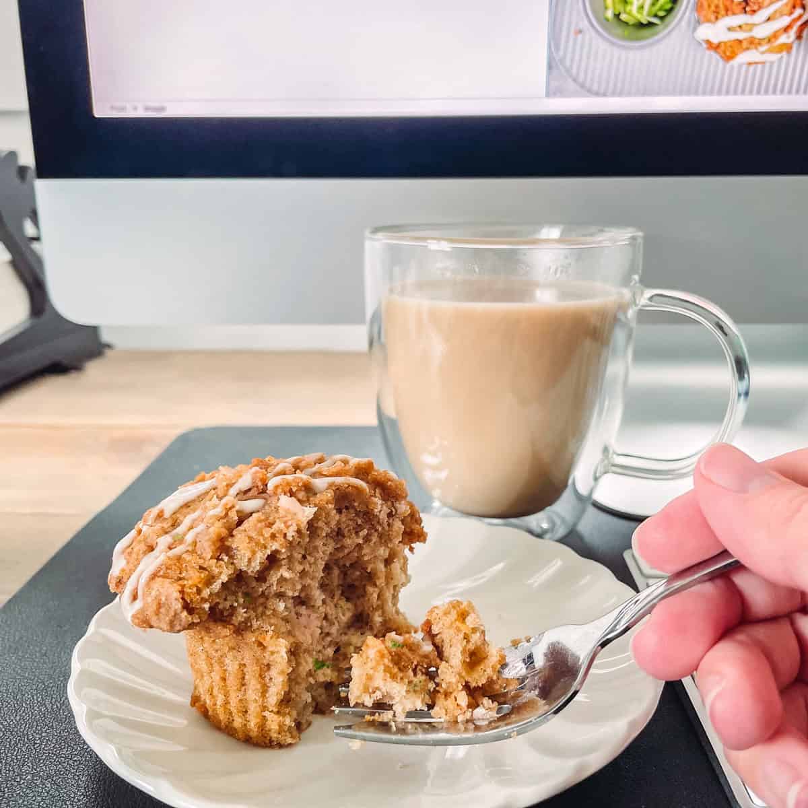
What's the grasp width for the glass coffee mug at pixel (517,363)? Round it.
12 centimetres
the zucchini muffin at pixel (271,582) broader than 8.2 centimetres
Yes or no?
no
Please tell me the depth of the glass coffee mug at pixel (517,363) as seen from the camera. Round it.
34 centimetres
